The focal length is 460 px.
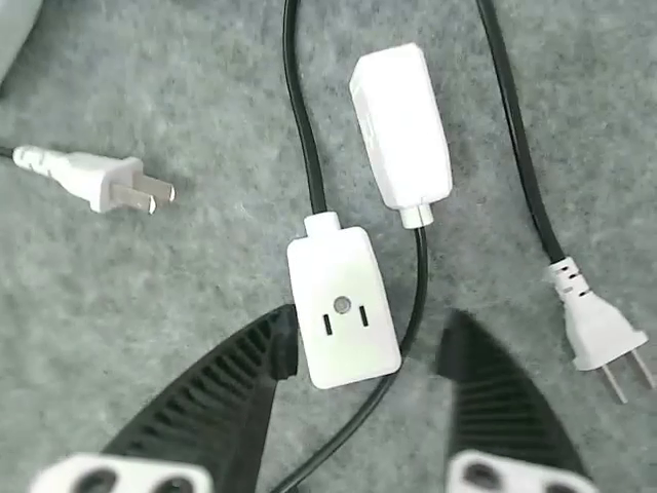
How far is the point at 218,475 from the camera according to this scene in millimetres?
76

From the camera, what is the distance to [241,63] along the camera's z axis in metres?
0.173

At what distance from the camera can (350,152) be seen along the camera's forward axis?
17.4 centimetres

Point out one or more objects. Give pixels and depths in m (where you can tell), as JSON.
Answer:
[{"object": "face-up socket", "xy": [343, 307], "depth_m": 0.145}, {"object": "black cords", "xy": [513, 123]}]

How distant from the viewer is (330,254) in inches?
5.84

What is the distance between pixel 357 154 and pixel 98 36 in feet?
0.344

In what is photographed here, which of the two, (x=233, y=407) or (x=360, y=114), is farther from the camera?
(x=360, y=114)

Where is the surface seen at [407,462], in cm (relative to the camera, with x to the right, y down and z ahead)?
(3.1, 8.3, 17.5)

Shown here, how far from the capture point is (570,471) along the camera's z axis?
7.6 centimetres

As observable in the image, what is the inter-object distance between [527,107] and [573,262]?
0.197 feet

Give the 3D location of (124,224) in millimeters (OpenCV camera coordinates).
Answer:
(-74, -6, 173)

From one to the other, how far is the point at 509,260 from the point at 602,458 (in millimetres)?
84

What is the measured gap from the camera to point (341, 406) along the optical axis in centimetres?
17.5

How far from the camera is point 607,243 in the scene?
17.6cm

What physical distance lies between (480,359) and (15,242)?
16.5 centimetres

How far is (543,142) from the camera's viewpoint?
17.5cm

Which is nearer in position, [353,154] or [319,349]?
[319,349]

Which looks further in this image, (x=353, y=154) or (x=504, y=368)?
(x=353, y=154)
